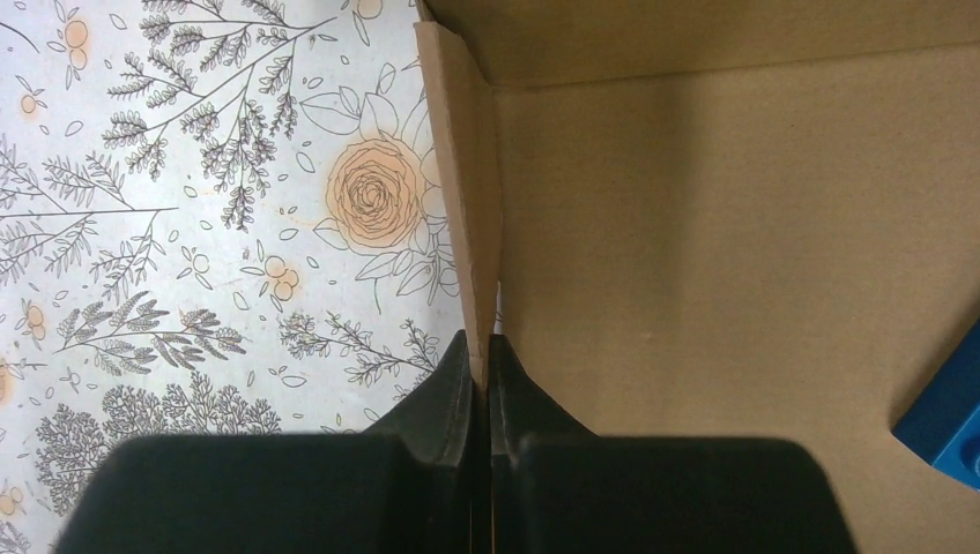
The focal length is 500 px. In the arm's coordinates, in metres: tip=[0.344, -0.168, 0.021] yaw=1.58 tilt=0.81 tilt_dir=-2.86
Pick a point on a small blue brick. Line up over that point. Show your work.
Small blue brick: at (937, 429)
Where the gripper would land: (502, 331)
Gap right in the picture ≈ 0.119 m
Gap up in the picture ≈ -0.016 m
Picture right, in the arm's axes = (cos(yaw), sin(yaw)) = (cos(1.58), sin(1.58)) = (-0.009, 1.000)
Picture up, in the arm's axes = (-sin(yaw), cos(yaw)) = (-1.000, -0.009)
Move = gap right × picture right + gap up × picture up = 0.119 × (-0.009, 1.000) + (-0.016) × (-1.000, -0.009) = (0.015, 0.119) m
New position = tip + move = (0.344, -0.168) + (0.015, 0.119) = (0.359, -0.049) m
Distance to move = √(0.015² + 0.119²) = 0.120 m
Already lined up (within 0.02 m)? 0.120 ≥ 0.02, so no
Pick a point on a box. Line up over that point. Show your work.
Box: at (708, 152)
Where the gripper would land: (502, 331)
Gap right in the picture ≈ 0.063 m
Gap up in the picture ≈ 0.056 m
Picture right, in the arm's axes = (cos(yaw), sin(yaw)) = (cos(1.58), sin(1.58)) = (-0.009, 1.000)
Picture up, in the arm's axes = (-sin(yaw), cos(yaw)) = (-1.000, -0.009)
Move = gap right × picture right + gap up × picture up = 0.063 × (-0.009, 1.000) + 0.056 × (-1.000, -0.009) = (-0.057, 0.062) m
New position = tip + move = (0.344, -0.168) + (-0.057, 0.062) = (0.287, -0.106) m
Distance to move = √((-0.057)² + 0.062²) = 0.084 m
Already lined up (within 0.02 m)? 0.084 ≥ 0.02, so no
